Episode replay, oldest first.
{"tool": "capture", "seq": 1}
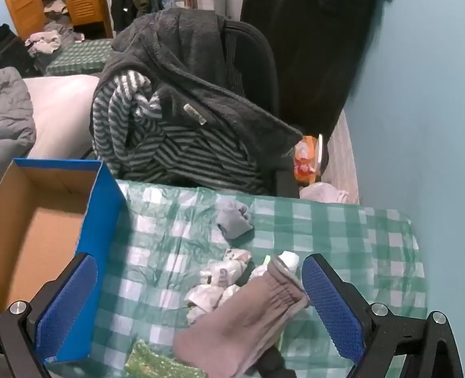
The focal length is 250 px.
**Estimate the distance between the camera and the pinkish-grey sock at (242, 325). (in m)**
0.281m

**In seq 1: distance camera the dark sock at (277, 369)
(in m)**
0.267m

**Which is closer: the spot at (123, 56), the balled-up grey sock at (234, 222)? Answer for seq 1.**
the balled-up grey sock at (234, 222)

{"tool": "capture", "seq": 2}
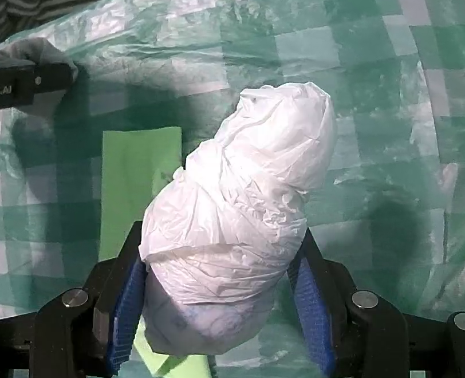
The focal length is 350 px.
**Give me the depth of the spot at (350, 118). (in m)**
0.193m

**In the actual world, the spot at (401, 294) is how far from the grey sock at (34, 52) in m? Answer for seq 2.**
0.286m

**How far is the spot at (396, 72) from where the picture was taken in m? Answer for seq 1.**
0.570m

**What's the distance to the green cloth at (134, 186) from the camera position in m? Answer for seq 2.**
0.225m

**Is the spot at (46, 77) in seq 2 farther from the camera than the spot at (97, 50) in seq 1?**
nope

